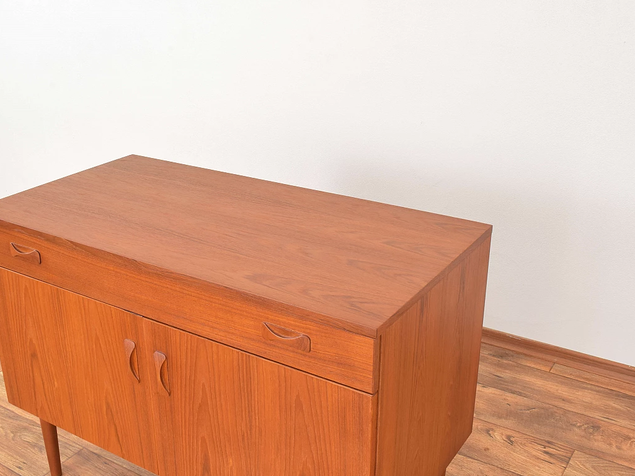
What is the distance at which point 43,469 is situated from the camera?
6.69 feet

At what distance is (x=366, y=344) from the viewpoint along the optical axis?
1.23 meters

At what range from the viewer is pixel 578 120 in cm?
219

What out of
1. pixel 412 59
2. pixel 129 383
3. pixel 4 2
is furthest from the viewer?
pixel 4 2

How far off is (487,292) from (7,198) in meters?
1.57

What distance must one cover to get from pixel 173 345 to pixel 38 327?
1.43ft

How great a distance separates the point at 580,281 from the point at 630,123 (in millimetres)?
530

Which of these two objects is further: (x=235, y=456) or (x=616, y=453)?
(x=616, y=453)

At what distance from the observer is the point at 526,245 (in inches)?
94.7

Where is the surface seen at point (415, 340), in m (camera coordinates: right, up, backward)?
(0.18, -0.19, -1.38)

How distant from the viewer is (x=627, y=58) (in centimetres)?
207

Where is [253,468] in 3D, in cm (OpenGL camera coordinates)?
(-13, -47, -150)

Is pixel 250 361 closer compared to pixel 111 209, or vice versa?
pixel 250 361

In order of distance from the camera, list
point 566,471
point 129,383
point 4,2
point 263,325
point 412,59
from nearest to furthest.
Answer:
point 263,325, point 129,383, point 566,471, point 412,59, point 4,2

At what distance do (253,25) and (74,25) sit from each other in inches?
38.7

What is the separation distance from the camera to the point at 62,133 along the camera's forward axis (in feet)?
11.2

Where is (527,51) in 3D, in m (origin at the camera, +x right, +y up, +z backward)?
(0.62, 0.55, -2.19)

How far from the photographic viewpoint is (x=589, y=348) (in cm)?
244

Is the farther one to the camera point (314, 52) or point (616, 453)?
point (314, 52)

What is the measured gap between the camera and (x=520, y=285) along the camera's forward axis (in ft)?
8.10

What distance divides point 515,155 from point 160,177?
1101 mm

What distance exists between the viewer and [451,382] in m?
1.60

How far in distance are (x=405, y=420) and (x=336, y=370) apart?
23 cm
